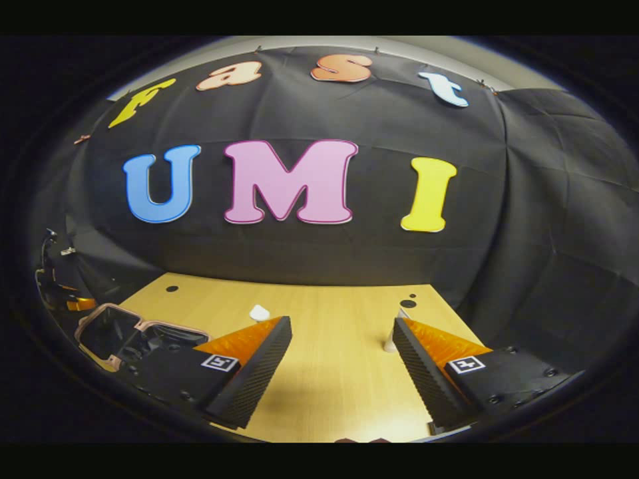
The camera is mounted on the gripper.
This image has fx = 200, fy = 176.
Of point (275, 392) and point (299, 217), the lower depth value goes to point (275, 392).
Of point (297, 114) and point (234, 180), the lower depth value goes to point (297, 114).
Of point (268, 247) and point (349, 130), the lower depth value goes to point (349, 130).
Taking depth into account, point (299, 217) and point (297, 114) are 37.5 cm apart.
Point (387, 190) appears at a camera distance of 57.3 cm.
